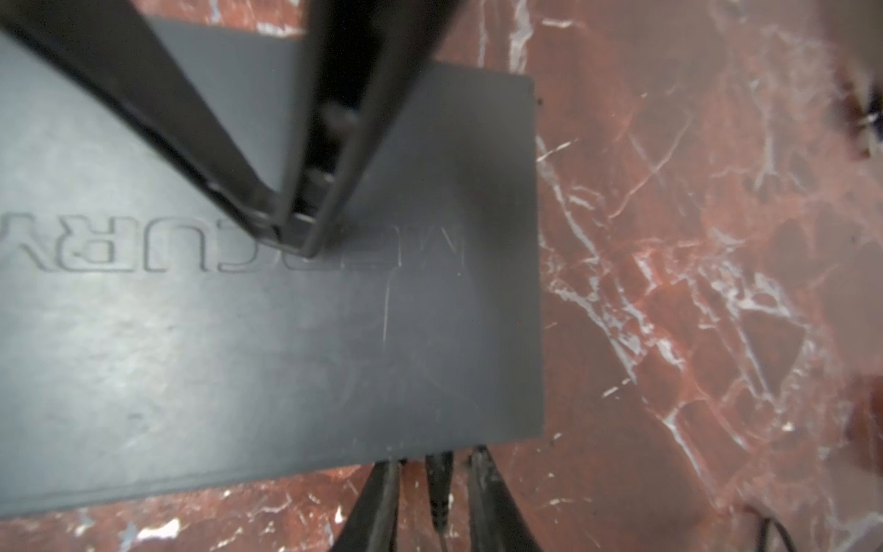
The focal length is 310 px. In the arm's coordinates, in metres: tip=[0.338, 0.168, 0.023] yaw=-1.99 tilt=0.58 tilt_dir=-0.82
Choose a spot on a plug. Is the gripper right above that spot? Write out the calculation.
Plug: at (439, 482)
Where the gripper would land: (423, 450)
Gap right in the picture ≈ 0.006 m
Gap up in the picture ≈ -0.011 m
Picture right, in the arm's axes = (cos(yaw), sin(yaw)) = (cos(-1.99), sin(-1.99)) = (-0.407, -0.913)
Picture up, in the arm's axes = (-sin(yaw), cos(yaw)) = (0.913, -0.407)
Move = gap right · picture right + gap up · picture up = 0.006 · (-0.407, -0.913) + (-0.011) · (0.913, -0.407) = (-0.012, -0.001) m
Goal = tip + move = (0.338, 0.168) + (-0.012, -0.001) = (0.326, 0.167) m
Distance to move = √((-0.012)² + (-0.001)²) = 0.012 m
Lined up (within 0.02 m)? 0.012 < 0.02, so yes
